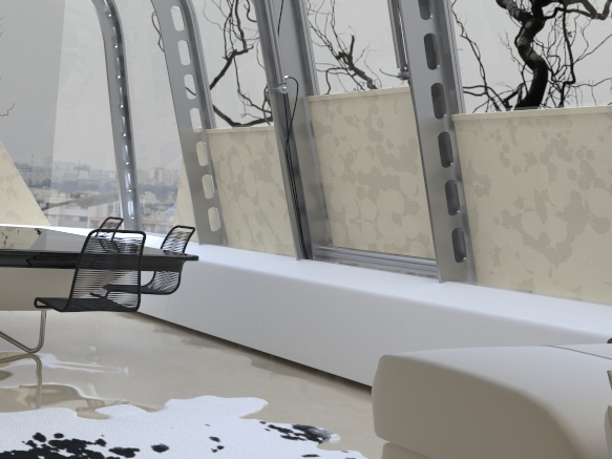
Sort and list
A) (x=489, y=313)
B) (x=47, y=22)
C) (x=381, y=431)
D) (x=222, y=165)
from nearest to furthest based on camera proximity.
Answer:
(x=381, y=431) → (x=489, y=313) → (x=222, y=165) → (x=47, y=22)

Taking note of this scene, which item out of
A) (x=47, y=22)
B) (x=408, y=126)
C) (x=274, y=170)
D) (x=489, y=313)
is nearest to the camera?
(x=489, y=313)

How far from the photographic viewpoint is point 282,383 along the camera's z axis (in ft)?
19.3

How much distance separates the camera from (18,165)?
937cm

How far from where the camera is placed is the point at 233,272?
23.5 ft

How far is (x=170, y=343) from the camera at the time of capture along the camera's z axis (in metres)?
7.13

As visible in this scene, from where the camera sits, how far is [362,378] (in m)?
5.81

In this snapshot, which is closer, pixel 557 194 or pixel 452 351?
pixel 452 351

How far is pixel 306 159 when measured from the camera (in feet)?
22.3

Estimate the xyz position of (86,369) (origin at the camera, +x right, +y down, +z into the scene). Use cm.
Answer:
(-138, 87, 585)

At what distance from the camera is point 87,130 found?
9475 mm

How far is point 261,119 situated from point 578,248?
3171 millimetres

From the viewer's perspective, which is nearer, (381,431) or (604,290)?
(381,431)

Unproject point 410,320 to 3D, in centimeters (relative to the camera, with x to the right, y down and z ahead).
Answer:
(61, 53, 547)

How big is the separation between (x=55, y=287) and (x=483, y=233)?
8.74 feet

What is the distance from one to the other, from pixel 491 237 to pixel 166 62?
3.59 metres

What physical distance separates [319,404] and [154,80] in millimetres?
4520

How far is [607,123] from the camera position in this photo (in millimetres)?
4686

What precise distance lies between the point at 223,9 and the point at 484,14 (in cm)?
289

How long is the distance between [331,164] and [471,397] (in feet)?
17.0

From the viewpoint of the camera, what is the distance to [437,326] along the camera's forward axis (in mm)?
5288

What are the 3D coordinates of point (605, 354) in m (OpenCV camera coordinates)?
(0.62, 0.26, 1.96)

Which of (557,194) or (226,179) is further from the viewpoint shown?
(226,179)
